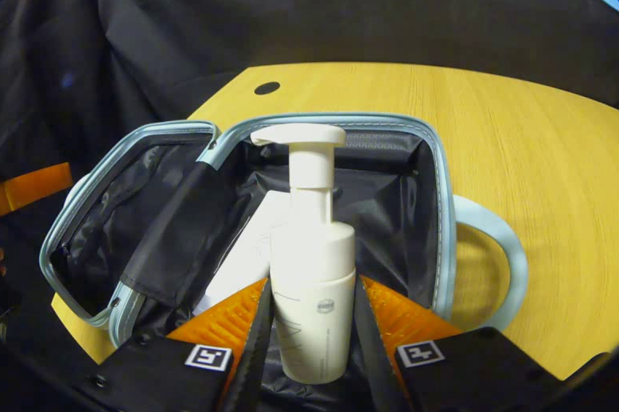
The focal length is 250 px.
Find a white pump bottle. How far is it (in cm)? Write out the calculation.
Position in the image: (315, 239)
Endpoints: (271, 257), (354, 247)
Size in pixels = √((354 - 271)² + (257 - 247)²) = 84 px
Actual size ≈ 3.8 cm
Distance from the camera = focal length · actual size / size in pixels = 250 · 3.8 / 84 = 11.3 cm
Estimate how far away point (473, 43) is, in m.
0.367
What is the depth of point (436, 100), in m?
0.382
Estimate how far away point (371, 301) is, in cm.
10.6
